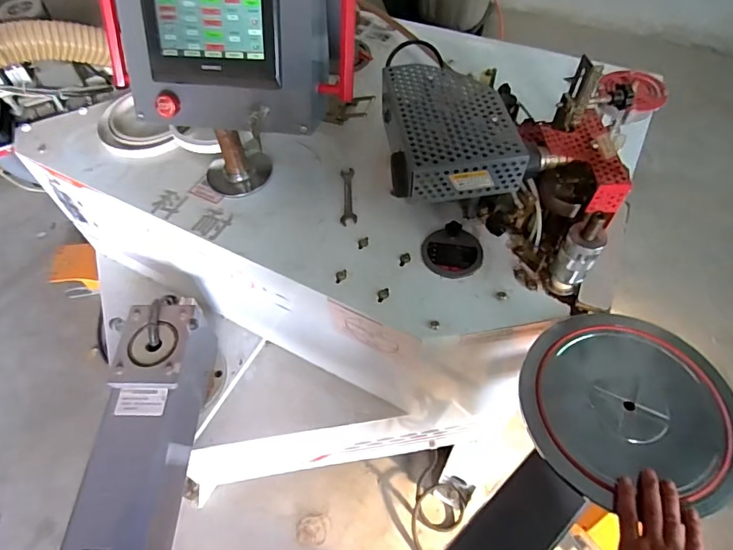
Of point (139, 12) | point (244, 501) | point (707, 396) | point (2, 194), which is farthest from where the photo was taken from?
point (2, 194)

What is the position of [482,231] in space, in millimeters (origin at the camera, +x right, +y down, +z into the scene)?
(215, -82, 886)

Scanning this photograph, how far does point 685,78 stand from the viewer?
2341 mm

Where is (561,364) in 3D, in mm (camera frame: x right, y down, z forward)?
(289, 133, 722)

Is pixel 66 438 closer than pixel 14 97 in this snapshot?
No

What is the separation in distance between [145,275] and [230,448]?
0.612 metres

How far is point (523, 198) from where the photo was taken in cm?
76.8

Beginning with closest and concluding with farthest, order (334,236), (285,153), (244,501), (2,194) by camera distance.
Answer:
(334,236) < (285,153) < (244,501) < (2,194)

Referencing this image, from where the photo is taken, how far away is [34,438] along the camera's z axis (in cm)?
156.0

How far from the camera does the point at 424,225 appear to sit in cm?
89.2

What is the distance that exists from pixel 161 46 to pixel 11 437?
61.81 inches

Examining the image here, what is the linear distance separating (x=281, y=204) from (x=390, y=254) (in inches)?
9.58

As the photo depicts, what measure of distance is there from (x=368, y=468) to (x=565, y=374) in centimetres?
92.6

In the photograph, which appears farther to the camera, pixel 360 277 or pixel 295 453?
pixel 295 453

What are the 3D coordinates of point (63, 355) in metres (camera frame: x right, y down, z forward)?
(-1.124, 0.300, 1.685)

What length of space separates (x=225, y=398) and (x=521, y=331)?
71.2cm

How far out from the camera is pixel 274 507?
1.423 m

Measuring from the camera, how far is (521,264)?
2.770 ft

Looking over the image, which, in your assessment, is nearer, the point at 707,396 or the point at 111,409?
the point at 707,396

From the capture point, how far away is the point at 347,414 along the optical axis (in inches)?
43.14

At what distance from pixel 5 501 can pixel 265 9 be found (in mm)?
1739

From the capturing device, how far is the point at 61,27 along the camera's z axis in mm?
1003

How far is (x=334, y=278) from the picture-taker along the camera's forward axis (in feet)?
2.752
